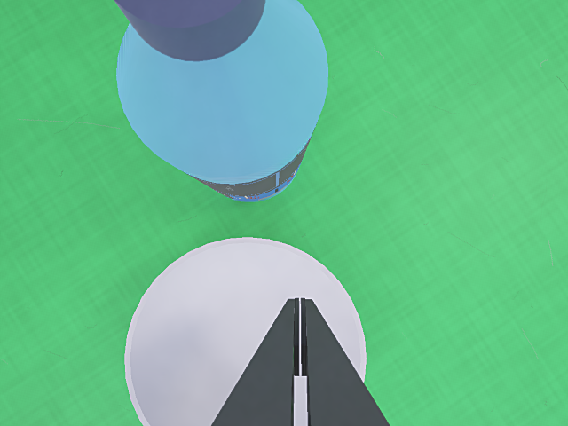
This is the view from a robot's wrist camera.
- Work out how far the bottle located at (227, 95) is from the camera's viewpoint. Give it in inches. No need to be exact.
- I'd estimate 4in.
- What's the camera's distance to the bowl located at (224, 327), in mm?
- Looks like 231mm.
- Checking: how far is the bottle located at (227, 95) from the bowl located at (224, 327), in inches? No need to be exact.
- roughly 7in
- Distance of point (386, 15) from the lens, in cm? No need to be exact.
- Approximately 24cm.
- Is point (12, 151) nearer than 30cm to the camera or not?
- Yes
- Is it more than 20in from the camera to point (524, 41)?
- No
